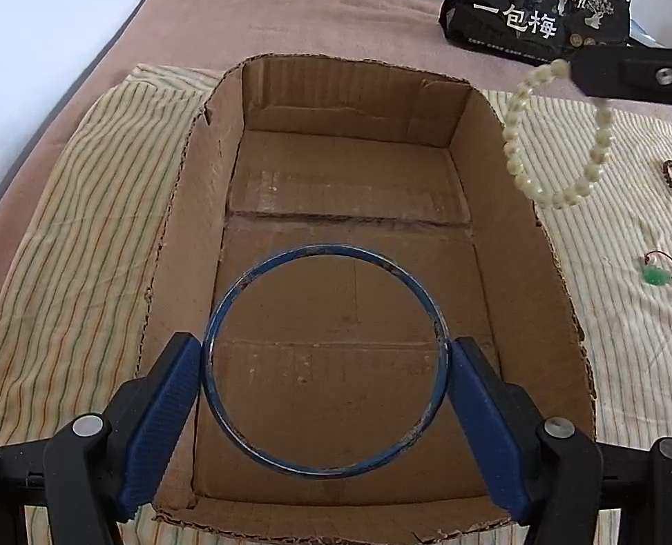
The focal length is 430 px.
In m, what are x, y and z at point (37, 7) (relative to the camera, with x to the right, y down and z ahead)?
(-0.260, -0.225, 0.247)

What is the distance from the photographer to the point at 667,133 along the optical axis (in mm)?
388

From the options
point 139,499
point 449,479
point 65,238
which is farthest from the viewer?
point 65,238

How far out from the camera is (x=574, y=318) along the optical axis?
0.553 feet

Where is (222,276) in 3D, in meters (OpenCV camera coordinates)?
(-0.062, 0.003, 0.228)

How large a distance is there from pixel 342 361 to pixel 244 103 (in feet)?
0.61

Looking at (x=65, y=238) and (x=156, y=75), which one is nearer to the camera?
(x=65, y=238)

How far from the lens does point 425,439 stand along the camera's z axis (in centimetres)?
19.2

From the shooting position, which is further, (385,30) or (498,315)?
(385,30)

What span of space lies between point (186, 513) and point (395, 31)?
0.49m

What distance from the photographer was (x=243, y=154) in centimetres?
27.4

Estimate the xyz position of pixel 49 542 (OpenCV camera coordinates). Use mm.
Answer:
(-135, 137, 140)

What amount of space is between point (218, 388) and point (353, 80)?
0.683ft

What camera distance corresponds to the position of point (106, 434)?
0.07 meters

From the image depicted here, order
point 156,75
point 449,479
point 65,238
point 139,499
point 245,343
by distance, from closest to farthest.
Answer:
point 139,499 < point 449,479 < point 245,343 < point 65,238 < point 156,75

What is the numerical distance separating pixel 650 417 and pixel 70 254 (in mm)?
378

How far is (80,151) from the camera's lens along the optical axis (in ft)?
0.88

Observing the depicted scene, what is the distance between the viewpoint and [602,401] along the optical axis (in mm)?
211

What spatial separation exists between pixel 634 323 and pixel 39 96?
1.684 feet

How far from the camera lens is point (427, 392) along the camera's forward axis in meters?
0.20

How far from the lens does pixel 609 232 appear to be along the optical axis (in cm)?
28.2

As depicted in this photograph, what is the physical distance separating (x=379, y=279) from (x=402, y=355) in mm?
46

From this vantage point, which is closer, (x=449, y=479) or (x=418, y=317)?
(x=449, y=479)
